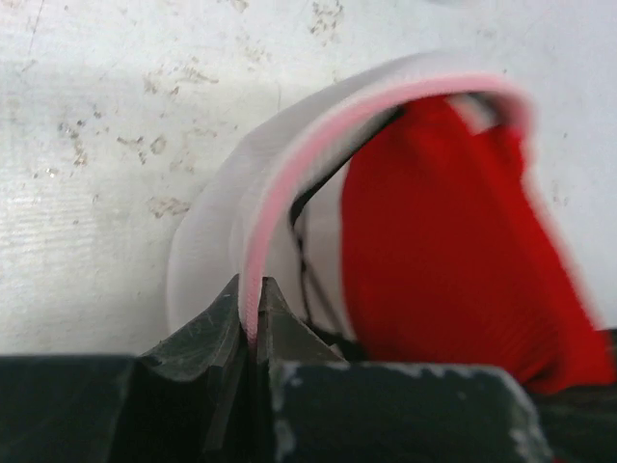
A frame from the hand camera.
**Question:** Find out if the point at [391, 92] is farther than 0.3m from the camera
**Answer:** no

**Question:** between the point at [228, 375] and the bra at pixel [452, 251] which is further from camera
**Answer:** bra at pixel [452, 251]

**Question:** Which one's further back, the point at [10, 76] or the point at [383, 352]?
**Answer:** point at [10, 76]

